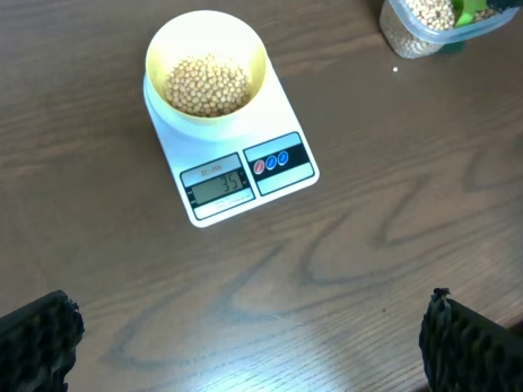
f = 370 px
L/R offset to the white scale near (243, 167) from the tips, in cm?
1.3 cm left.

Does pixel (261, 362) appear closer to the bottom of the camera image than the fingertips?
Yes.

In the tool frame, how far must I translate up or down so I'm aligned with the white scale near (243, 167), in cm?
8.3 cm down.

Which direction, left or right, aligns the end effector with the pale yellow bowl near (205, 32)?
Left.

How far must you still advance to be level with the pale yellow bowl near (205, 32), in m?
0.342 m.

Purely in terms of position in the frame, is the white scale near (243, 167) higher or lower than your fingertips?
Higher.

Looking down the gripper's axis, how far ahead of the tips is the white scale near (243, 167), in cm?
29.9 cm.

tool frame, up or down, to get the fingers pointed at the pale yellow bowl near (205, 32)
Up.

